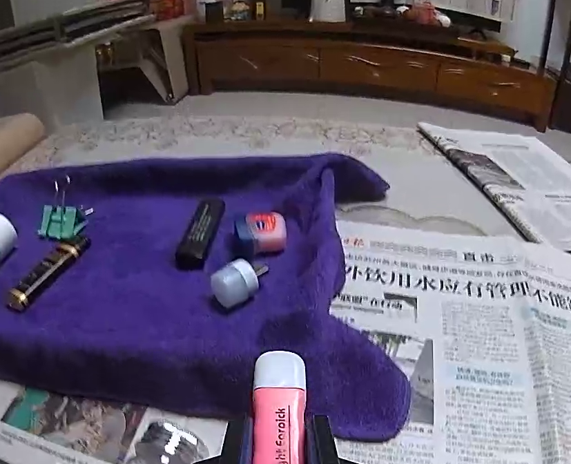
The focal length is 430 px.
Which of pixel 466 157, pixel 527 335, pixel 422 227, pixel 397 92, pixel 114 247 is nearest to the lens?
pixel 527 335

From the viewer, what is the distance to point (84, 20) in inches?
47.16

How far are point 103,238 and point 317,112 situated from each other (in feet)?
5.291

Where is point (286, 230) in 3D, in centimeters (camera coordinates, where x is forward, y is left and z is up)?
(31.5, -0.1, 0.1)

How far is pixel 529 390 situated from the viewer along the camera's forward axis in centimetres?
19.9

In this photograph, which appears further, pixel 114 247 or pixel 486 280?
pixel 114 247

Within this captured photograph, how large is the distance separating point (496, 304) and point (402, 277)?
0.067 m

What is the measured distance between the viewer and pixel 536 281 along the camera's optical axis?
0.886ft

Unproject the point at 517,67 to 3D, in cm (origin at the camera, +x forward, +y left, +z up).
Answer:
(177.4, -111.9, 87.0)

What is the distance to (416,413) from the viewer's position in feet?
0.636

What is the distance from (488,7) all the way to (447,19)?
25.4 cm

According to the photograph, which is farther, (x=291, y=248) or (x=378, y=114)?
(x=378, y=114)

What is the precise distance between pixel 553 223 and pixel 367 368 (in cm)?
26.7

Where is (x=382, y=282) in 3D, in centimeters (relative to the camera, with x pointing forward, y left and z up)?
(27.7, -6.4, -3.3)

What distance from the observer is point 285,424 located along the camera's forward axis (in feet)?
0.344

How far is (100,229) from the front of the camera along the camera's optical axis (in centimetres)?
33.1

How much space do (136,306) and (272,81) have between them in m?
1.961

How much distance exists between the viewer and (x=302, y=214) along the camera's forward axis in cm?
31.7

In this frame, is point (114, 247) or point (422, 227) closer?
point (114, 247)

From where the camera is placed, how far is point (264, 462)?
97 millimetres

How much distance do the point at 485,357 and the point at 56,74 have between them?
1564 millimetres

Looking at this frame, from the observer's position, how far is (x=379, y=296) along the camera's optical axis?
0.265 metres

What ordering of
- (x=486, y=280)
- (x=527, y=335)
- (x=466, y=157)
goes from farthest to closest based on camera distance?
1. (x=466, y=157)
2. (x=486, y=280)
3. (x=527, y=335)
